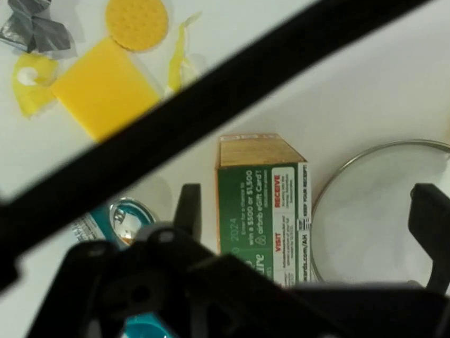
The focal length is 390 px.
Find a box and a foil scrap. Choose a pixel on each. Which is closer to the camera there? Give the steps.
Box: at (255, 216), depth ≈ 20.8 cm
Foil scrap: at (35, 23), depth ≈ 28.9 cm
Comparison: 20.8 < 28.9
Answer: box
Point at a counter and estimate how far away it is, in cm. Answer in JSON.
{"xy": [366, 89], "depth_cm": 31.7}
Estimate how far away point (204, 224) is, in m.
0.336
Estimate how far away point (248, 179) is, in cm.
20.5
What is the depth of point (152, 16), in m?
0.301
